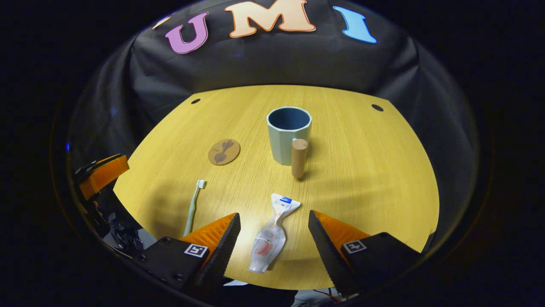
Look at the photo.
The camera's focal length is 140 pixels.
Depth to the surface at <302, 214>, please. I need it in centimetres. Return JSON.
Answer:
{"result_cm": 20.4}
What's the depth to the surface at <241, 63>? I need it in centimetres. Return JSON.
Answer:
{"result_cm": 48.7}
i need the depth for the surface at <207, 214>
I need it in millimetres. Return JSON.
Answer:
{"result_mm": 217}
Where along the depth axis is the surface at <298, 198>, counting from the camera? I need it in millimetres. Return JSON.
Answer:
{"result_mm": 224}
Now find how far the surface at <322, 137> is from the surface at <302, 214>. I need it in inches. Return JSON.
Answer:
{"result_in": 8.1}
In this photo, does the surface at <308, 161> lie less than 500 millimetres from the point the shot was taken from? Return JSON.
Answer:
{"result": true}
